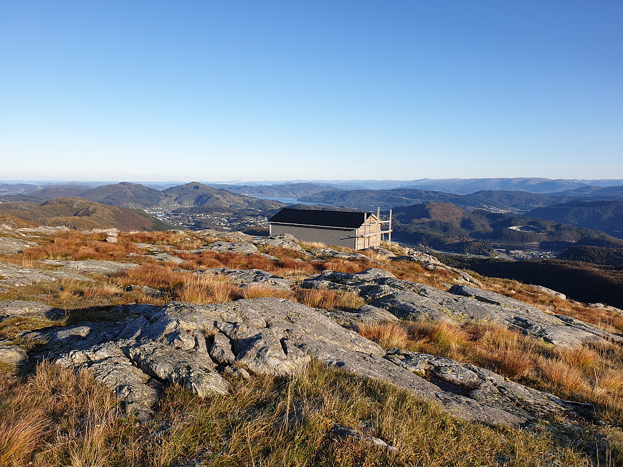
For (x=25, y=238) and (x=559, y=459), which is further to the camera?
(x=25, y=238)

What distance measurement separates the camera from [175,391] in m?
3.22

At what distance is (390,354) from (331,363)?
1.60 m

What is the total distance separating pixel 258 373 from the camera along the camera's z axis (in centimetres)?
377

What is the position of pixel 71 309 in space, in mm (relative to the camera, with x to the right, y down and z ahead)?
(-4568, 1455, 5840)

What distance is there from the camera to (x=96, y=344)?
405 centimetres

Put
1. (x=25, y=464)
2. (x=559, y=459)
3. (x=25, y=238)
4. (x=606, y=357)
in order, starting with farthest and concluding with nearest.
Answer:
(x=25, y=238) > (x=606, y=357) > (x=559, y=459) > (x=25, y=464)

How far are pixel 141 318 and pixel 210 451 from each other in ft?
9.46

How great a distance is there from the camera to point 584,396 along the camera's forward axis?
467 centimetres

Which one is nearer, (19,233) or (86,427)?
(86,427)

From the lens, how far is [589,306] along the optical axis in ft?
68.2

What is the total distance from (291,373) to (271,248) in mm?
18618

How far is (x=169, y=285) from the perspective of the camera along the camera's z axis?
27.5ft

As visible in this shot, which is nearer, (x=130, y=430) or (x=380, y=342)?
(x=130, y=430)

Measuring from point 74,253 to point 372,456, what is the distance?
1469 centimetres

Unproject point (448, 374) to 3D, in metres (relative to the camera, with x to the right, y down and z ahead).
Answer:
(2.13, 2.19, 4.75)

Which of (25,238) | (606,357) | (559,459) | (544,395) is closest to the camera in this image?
(559,459)

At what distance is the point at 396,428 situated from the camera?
2943mm

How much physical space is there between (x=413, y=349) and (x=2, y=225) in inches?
1183

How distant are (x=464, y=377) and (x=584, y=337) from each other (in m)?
7.21

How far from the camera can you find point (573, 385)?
5047 mm

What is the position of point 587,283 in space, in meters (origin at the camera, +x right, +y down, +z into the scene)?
(51.09, 9.27, 56.62)

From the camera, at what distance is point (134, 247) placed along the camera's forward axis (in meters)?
16.0
